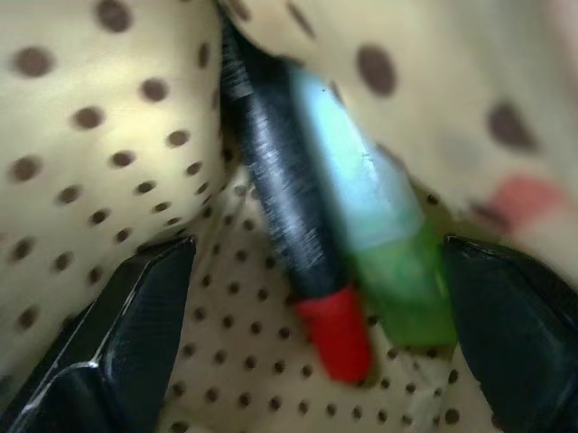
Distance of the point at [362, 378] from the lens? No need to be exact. 12 centimeters
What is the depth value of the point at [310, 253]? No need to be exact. 10 centimeters
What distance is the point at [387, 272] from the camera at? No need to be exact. 10 centimeters
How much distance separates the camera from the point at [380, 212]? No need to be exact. 10 centimeters
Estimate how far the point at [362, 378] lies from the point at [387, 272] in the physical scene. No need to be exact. 4 centimeters
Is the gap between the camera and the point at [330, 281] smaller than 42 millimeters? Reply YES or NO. NO
